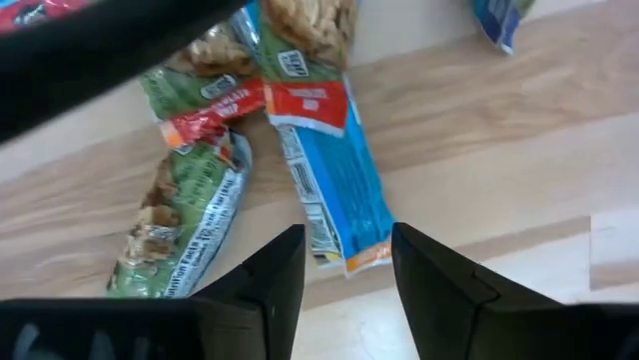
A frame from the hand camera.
Which is the more faraway one, the spot at (21,265) or the spot at (162,212)?

spot at (21,265)

I want to know how far the spot at (468,94) is from the camera. Answer in cm. Digits only.

13.1

What's the range from the camera to the spot at (470,194)? Answer in cm. Digits only.

14.5

In this image, is the spot at (396,216) over 7 cm away from the camera? Answer yes or no.

yes

